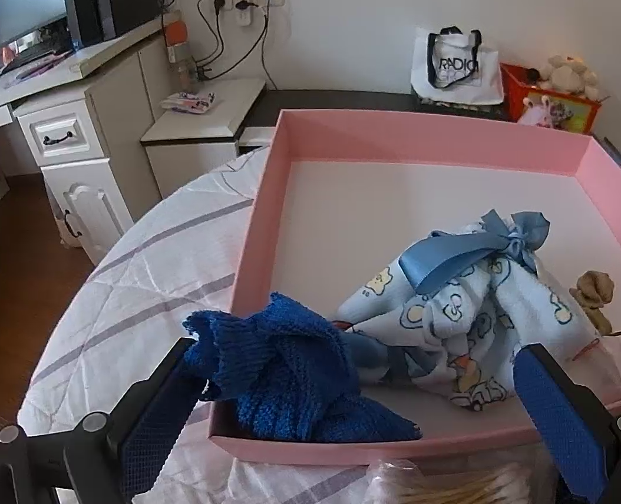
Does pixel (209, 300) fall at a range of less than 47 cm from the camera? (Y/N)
Y
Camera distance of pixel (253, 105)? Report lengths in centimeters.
107.7 cm
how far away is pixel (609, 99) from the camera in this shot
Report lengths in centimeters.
100.7 cm
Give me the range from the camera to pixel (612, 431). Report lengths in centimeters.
5.4 cm
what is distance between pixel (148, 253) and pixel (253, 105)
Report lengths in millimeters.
950 mm
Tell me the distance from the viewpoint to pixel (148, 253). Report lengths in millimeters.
244 mm
